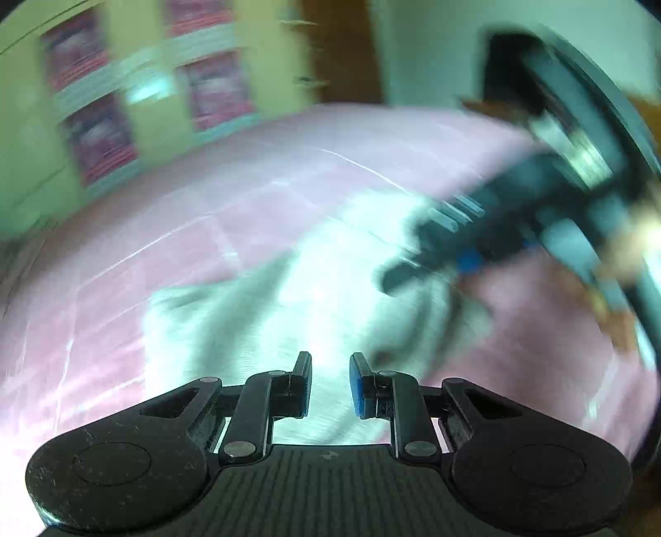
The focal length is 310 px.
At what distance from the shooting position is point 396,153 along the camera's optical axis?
60.8 centimetres

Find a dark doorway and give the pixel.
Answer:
[508,70]

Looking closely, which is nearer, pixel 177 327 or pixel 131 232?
pixel 177 327

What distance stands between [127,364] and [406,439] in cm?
33.9

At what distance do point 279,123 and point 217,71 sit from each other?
854 mm

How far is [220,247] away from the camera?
0.43 m

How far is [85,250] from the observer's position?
0.54 m

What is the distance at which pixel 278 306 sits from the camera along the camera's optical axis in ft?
0.99

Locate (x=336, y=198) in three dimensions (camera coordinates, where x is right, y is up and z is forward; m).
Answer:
(0.011, 0.134, 0.484)

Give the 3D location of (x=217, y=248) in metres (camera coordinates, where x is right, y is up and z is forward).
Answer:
(-0.165, 0.047, 0.429)

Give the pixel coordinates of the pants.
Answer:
[314,306]

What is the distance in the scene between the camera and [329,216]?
1.450 feet

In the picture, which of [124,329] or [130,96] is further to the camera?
[130,96]

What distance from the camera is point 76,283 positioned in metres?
0.44

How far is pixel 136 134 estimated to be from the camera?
1.31 m

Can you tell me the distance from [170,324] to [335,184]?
367mm

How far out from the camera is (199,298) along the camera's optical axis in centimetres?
31.4

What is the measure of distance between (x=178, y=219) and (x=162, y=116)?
1.33 meters

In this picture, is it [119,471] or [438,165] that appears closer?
[119,471]
